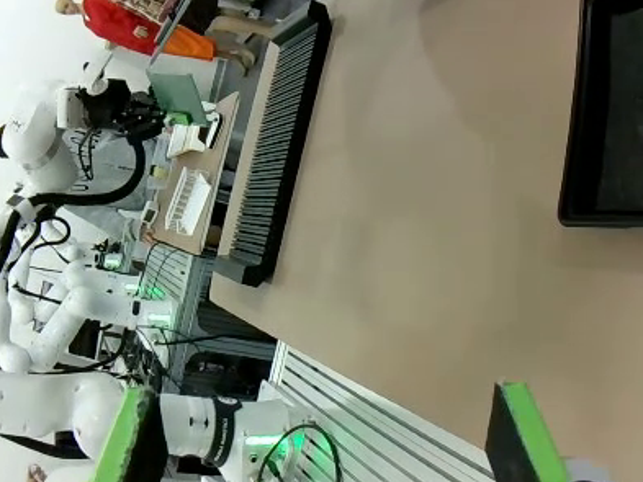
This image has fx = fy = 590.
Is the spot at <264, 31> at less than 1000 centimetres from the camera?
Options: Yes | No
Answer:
Yes
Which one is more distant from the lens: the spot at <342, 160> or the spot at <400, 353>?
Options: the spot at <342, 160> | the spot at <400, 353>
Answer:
the spot at <342, 160>
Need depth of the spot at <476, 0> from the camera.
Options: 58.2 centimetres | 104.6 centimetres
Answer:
58.2 centimetres
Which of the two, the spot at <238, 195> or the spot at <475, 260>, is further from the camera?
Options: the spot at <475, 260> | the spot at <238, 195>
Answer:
the spot at <238, 195>
